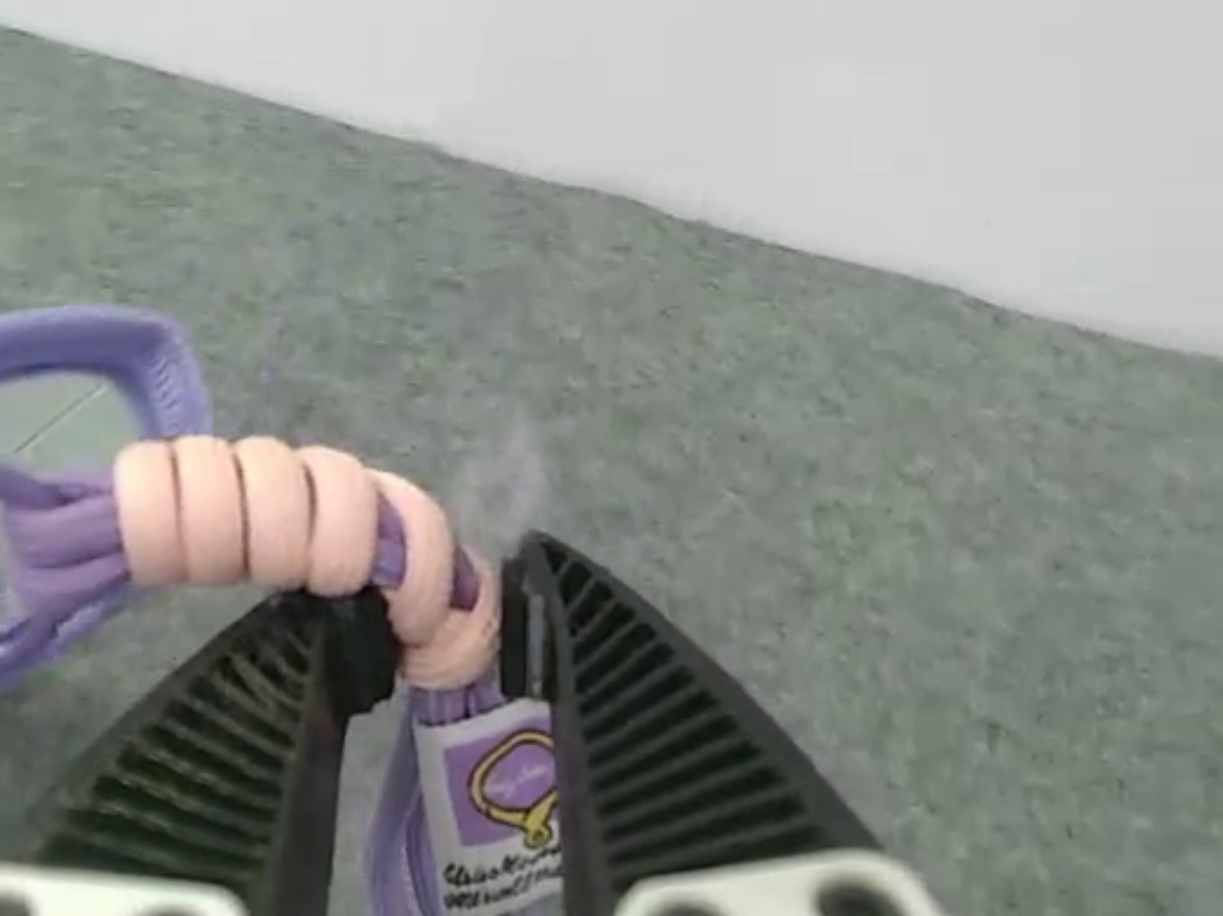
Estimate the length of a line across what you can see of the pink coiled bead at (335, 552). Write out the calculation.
True size ≈ 4.4 cm
Opposite edges: (114, 472), (499, 612)
Size in the image = √((499 - 114)² + (612 - 472)²) = 410 px
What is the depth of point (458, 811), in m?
0.127
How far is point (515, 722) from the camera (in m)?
0.126
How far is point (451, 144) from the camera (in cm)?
50.9
